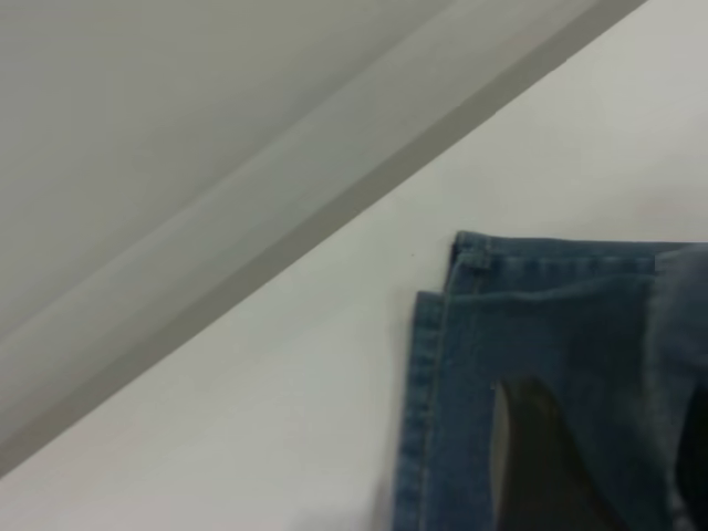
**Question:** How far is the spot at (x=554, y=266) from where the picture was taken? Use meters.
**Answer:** 0.432 m.

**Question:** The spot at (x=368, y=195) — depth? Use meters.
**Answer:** 0.479 m.

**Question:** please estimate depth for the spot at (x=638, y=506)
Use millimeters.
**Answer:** 354 mm.

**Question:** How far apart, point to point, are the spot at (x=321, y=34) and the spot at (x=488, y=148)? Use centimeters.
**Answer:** 13.8 cm.

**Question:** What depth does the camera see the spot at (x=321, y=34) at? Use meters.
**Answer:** 0.426 m.

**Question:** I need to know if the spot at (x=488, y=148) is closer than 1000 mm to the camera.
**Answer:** Yes.

